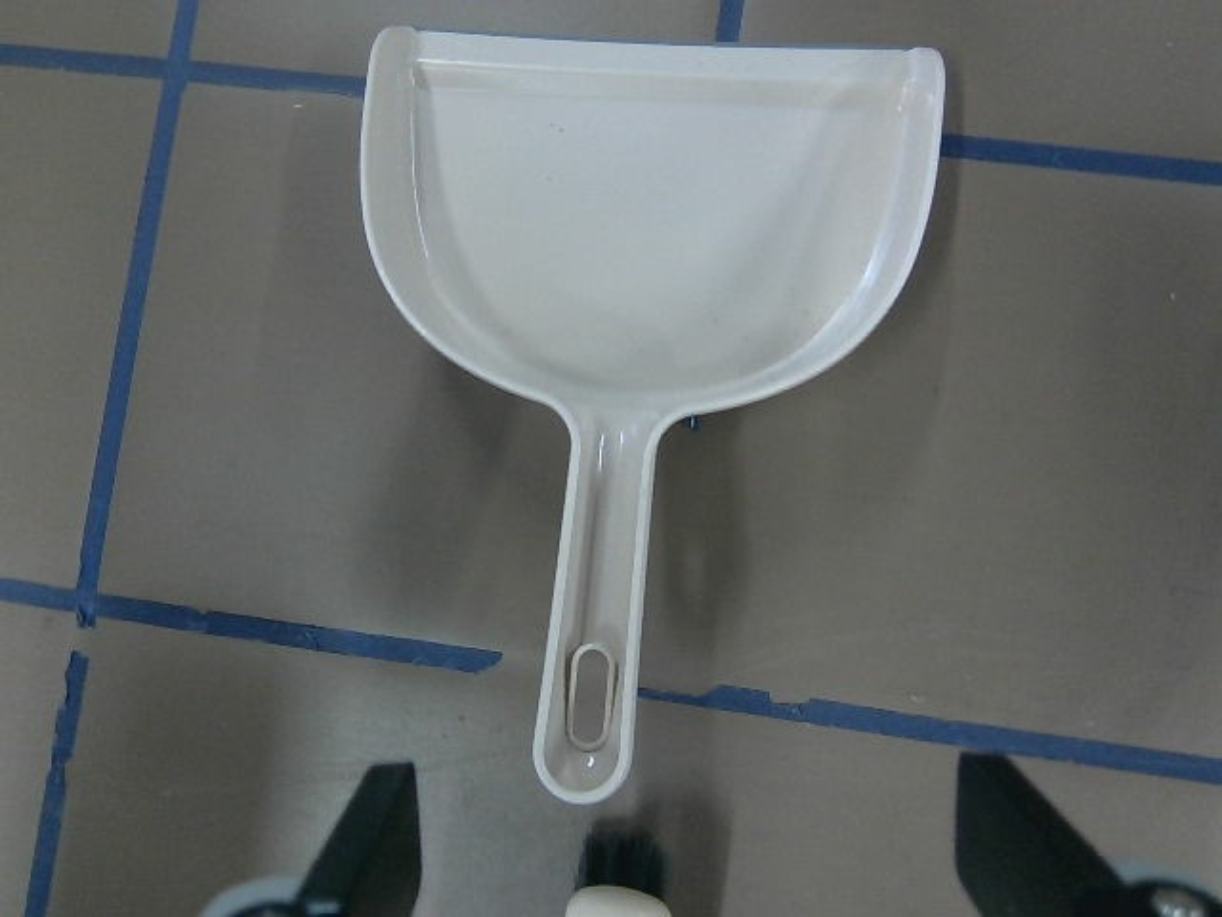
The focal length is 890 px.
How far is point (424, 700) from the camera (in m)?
0.372
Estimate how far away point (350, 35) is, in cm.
39.6
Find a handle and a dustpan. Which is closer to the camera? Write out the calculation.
Handle: pixel (587, 696), depth ≈ 29.0 cm
Dustpan: pixel (646, 237), depth ≈ 37.8 cm
Depths: 29.0 < 37.8
Answer: handle
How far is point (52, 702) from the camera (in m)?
0.383
